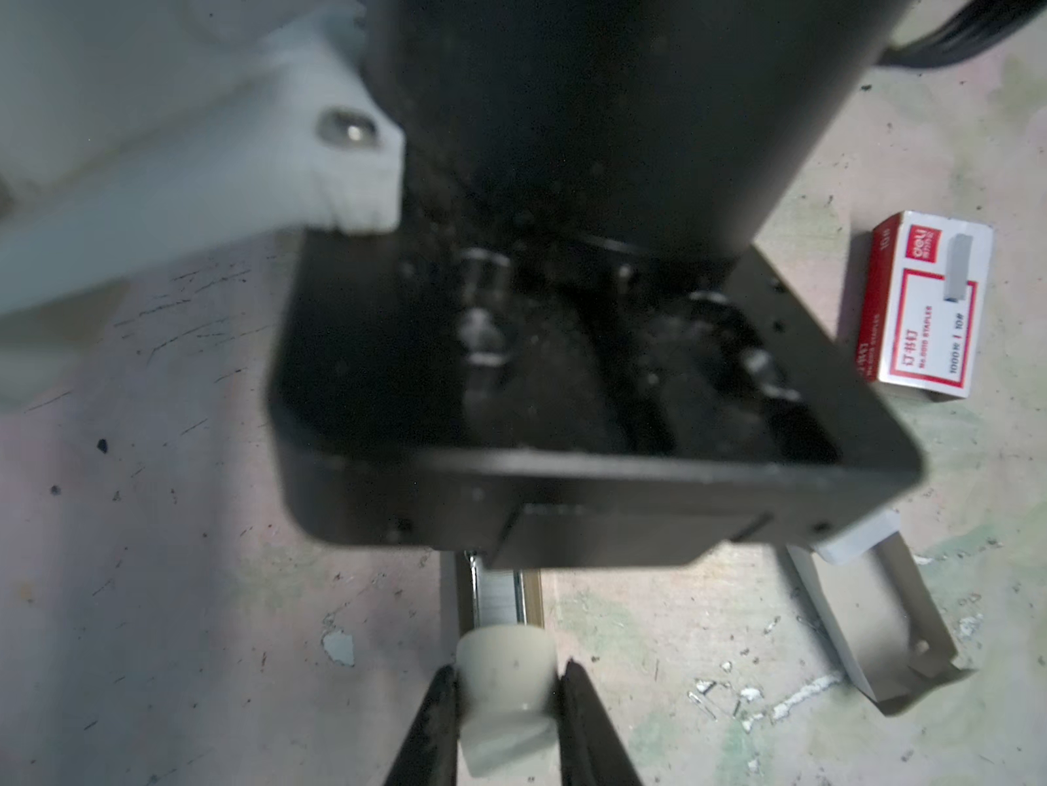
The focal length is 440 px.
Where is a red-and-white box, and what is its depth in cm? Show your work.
Location: (931, 252)
Edges: (910, 386), (936, 216)
Size in the image = √((936 - 910)² + (386 - 216)²) = 172 px
Actual size ≈ 5.1 cm
Distance = focal length · actual size / size in the image = 440 · 5.1 / 172 = 13.0 cm
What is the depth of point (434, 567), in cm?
14.8
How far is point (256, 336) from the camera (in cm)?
14.8
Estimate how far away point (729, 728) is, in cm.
14.9
